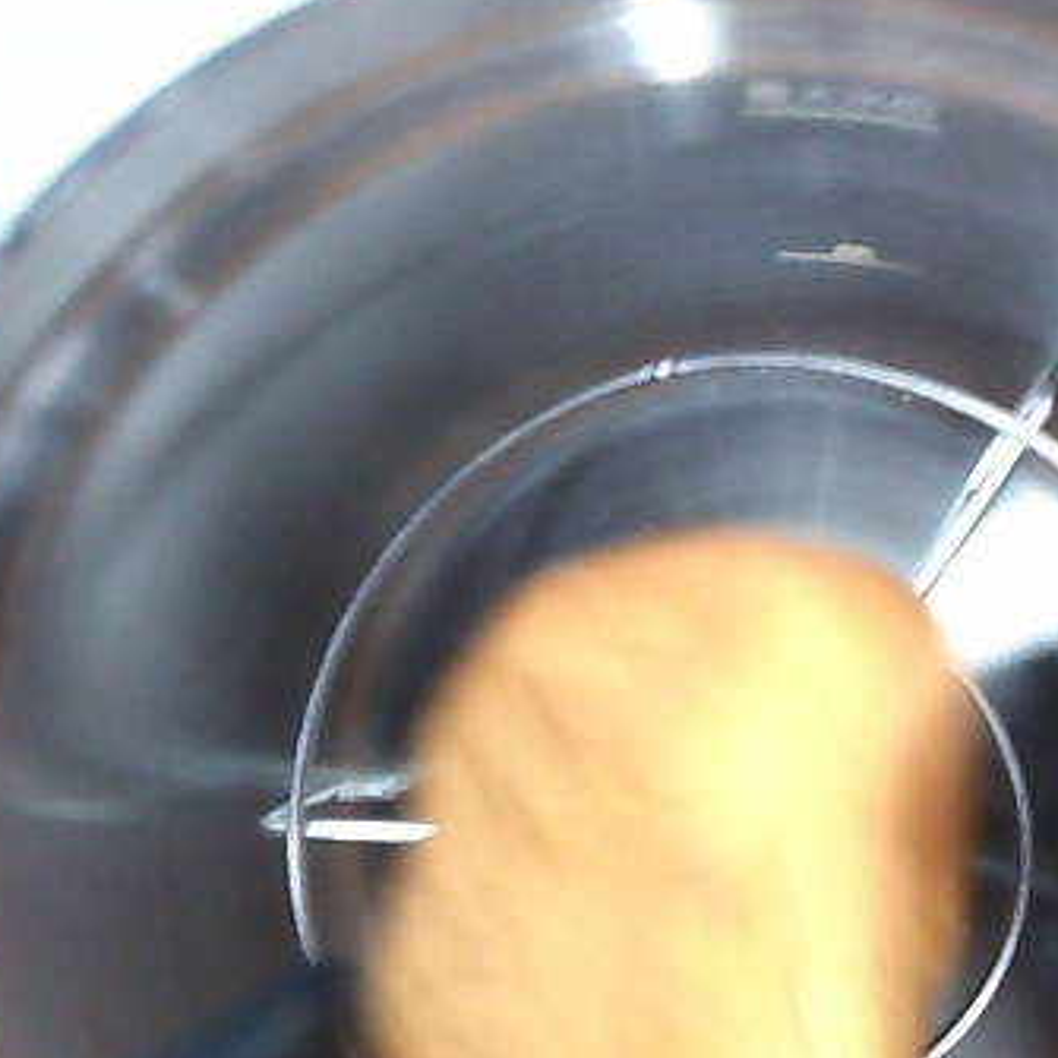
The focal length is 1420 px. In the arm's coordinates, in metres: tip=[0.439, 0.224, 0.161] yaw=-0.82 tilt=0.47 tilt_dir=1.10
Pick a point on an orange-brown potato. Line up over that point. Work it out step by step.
Orange-brown potato: pixel (661, 952)
Where the gripper would land: (697, 1000)
Error right in the picture ≈ 0.000 m
Error up in the picture ≈ 0.007 m
Picture right, in the arm's axes = (cos(yaw), sin(yaw)) = (cos(-0.82), sin(-0.82)) = (0.682, -0.731)
Picture up, in the arm's axes = (-sin(yaw), cos(yaw)) = (0.731, 0.682)
Move = error right × picture right + error up × picture up = 0.000 × (0.682, -0.731) + 0.007 × (0.731, 0.682) = (0.005, 0.005) m
Target = tip + move = (0.439, 0.224) + (0.005, 0.005) = (0.444, 0.229) m
Length of the move = √(0.005² + 0.005²) = 0.007 m
Lined up to begin with (within 0.02 m)? 0.007 < 0.02, so yes
